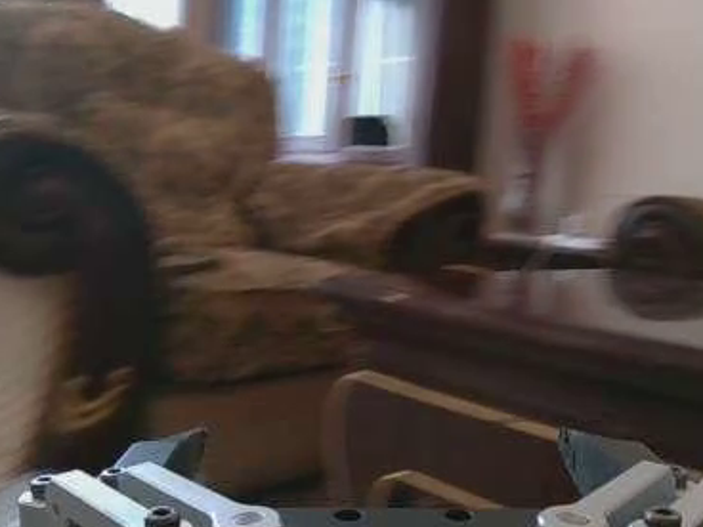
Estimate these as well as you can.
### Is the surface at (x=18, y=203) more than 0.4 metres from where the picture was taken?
yes

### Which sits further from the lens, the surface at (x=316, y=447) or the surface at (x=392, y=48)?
the surface at (x=392, y=48)

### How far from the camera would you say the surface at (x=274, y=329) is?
approx. 1.25 metres

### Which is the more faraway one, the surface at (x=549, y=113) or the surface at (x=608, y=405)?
the surface at (x=549, y=113)

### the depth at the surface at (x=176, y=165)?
approx. 1.66 metres

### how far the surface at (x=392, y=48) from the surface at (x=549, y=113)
approx. 0.70 metres

